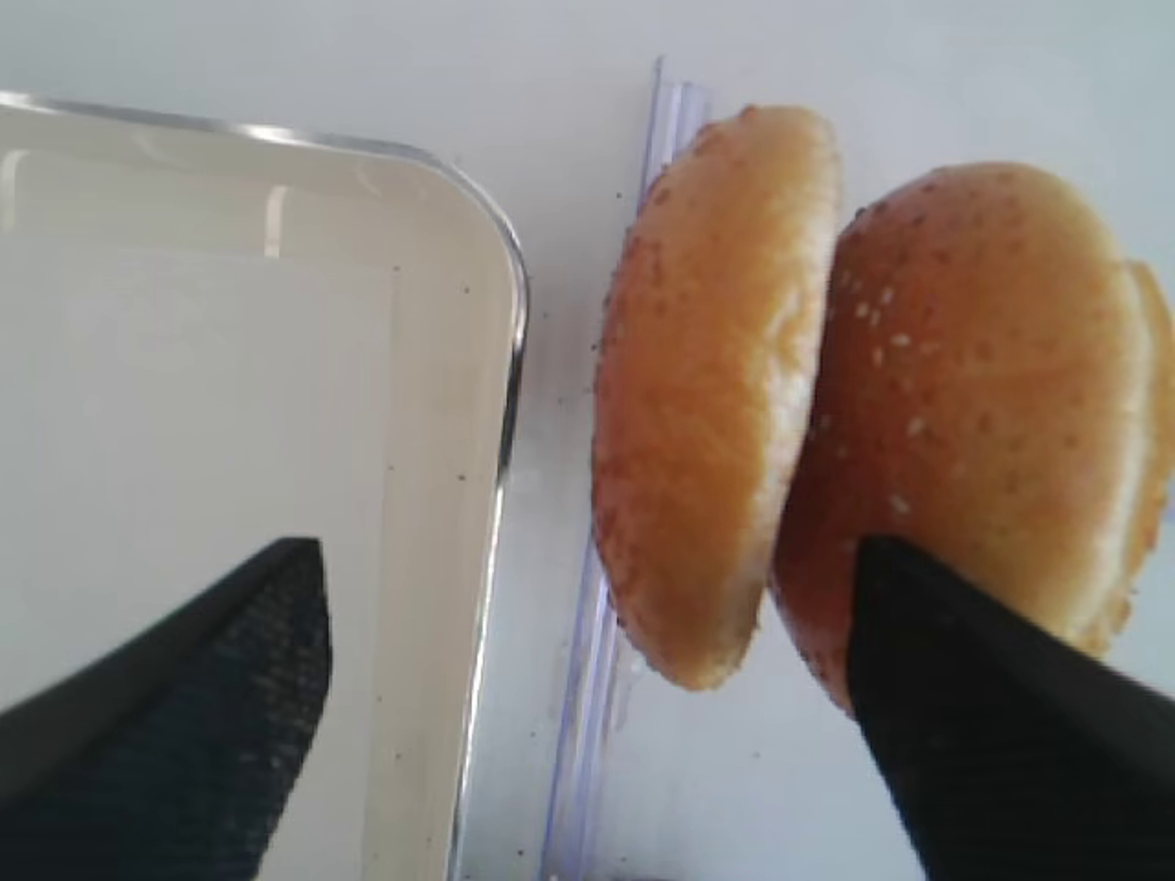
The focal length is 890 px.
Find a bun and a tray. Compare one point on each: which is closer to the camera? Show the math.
Bun: at (716, 303), depth ≈ 10.8 cm
Tray: at (263, 322), depth ≈ 20.1 cm
Depths: 10.8 < 20.1
Closer to the camera: bun
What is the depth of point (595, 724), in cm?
22.1
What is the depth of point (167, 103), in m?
0.192
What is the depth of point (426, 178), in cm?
19.2
